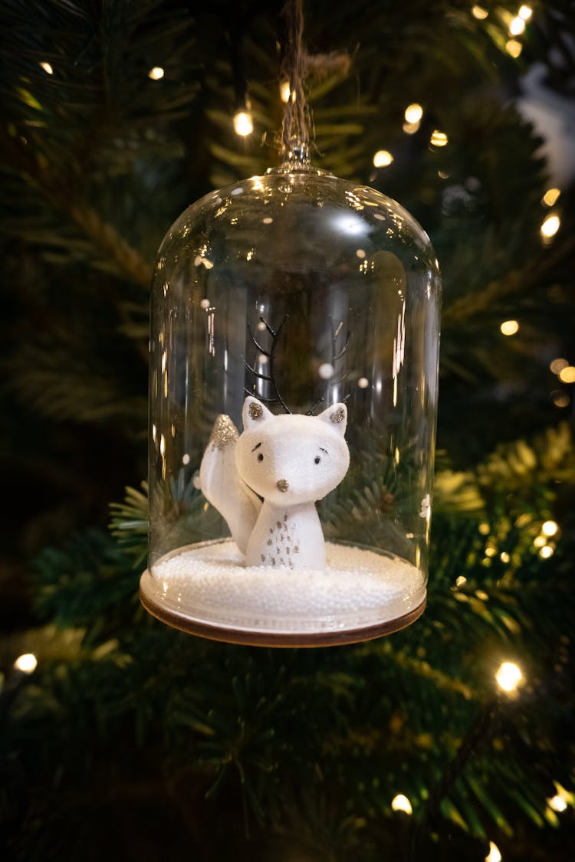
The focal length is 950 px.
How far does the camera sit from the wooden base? 21.3 centimeters.
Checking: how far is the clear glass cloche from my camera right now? 27.6 centimeters.
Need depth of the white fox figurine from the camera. 24.2 centimeters.
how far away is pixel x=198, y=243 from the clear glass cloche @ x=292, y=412 5.5 centimeters.
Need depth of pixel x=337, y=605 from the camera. 22.3 centimeters.
